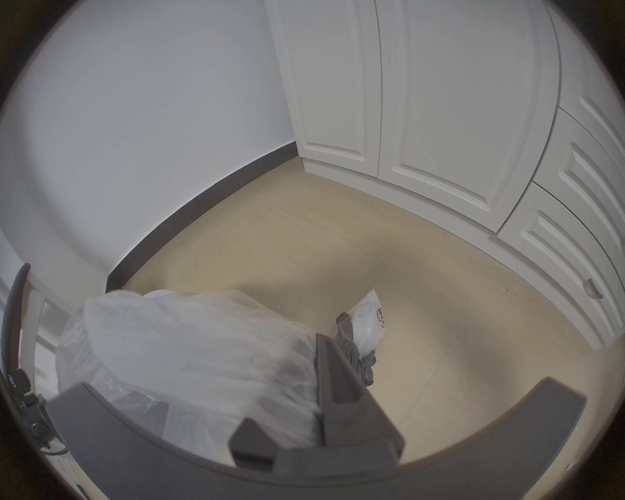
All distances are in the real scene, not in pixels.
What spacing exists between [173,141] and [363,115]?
0.695 meters

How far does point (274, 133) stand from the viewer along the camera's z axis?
0.759 metres

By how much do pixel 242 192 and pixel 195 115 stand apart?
41.0cm

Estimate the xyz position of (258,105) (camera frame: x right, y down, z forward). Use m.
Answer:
(-0.252, -0.684, 0.616)

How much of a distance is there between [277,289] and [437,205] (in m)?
0.519

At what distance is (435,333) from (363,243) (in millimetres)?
293

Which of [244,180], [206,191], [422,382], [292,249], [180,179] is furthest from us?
[244,180]

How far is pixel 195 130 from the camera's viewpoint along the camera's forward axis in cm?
49.8

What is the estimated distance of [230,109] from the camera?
0.544 metres

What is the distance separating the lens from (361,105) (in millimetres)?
369

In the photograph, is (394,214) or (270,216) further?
(270,216)

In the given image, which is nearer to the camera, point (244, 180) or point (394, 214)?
point (394, 214)

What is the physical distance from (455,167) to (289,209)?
1.778ft

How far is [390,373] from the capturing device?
26.5 centimetres

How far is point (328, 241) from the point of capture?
49.3 centimetres

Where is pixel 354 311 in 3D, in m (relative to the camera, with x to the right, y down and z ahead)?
(0.079, 0.113, 0.299)

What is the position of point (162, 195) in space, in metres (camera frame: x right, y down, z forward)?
(-0.627, -0.234, 0.537)

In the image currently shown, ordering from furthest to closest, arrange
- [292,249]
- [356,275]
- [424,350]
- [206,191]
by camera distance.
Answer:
[206,191]
[292,249]
[356,275]
[424,350]

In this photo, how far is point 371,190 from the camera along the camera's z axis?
1.901ft

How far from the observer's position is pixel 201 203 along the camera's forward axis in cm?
68.4

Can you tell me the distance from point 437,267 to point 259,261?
1.644ft

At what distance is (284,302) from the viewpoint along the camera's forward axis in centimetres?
39.6
